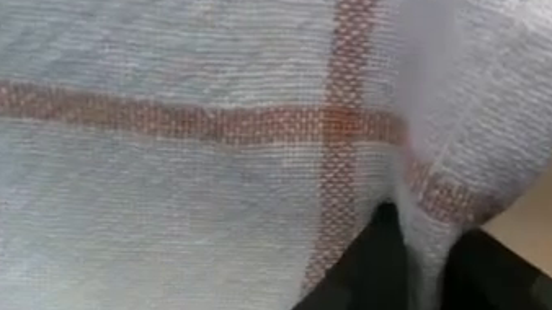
### Range to the checked cloth seen at (175, 92)?
1: 191 millimetres
2: 101 millimetres
2

### Point (407, 28) is how far from the camera?
1: 92 millimetres
2: 45 millimetres
3: 22 millimetres
4: 185 millimetres
1

### What's the camera's distance to point (219, 235)?
1: 114 millimetres
2: 179 millimetres
1

### the camera and point (108, 90) more than 50 millimetres apart?
1: Yes
2: No
1

### Say whether point (299, 167) is located less than 200 millimetres from the camera that shot this.
1: Yes
2: No
1

### Which is farther out, point (291, 304) or point (296, 59)?
1: point (291, 304)
2: point (296, 59)
1

### Quick sanity check: point (90, 185) more than 60 millimetres out from the camera?
1: No
2: Yes
2

